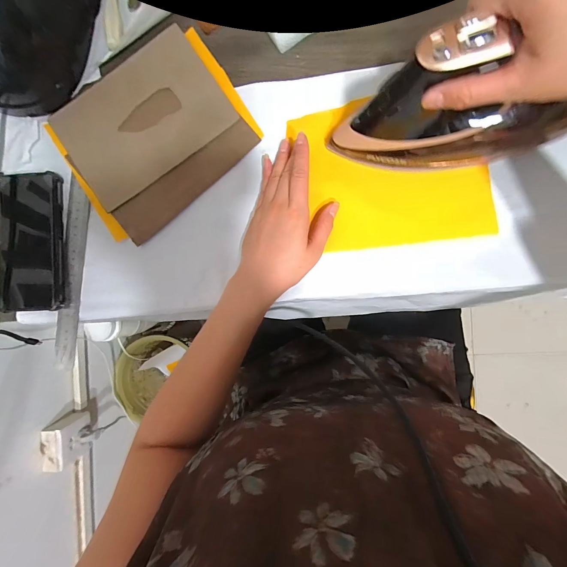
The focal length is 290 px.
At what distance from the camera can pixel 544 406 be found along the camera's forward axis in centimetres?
101.3

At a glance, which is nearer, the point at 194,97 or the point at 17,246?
the point at 194,97

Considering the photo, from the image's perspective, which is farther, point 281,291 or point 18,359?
point 18,359

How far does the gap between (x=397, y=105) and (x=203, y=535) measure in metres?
0.352

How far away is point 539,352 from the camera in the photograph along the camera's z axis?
3.282ft

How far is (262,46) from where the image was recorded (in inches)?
13.43

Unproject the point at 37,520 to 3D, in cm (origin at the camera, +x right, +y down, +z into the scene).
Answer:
(-49.8, 48.0, 58.6)

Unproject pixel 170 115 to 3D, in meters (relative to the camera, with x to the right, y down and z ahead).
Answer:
(-0.136, -0.203, 0.350)

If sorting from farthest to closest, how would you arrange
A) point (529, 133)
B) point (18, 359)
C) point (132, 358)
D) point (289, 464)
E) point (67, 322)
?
point (132, 358)
point (18, 359)
point (67, 322)
point (529, 133)
point (289, 464)

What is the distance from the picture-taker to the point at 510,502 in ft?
0.498

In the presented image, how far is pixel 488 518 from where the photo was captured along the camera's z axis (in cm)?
15.2

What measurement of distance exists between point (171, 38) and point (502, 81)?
0.351 m

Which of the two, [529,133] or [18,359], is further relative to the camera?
[18,359]

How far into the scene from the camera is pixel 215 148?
0.350 m

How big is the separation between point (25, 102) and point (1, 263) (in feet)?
0.643

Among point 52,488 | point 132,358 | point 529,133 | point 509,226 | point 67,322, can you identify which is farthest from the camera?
point 132,358

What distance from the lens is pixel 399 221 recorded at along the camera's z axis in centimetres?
36.8

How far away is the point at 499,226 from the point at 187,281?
36.7cm

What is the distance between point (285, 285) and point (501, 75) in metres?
0.233

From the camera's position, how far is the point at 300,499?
18.2 cm

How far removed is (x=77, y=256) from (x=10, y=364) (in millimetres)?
355

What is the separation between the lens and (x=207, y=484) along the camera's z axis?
0.702 ft

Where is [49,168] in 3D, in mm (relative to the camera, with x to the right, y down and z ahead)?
(-283, -139, 350)
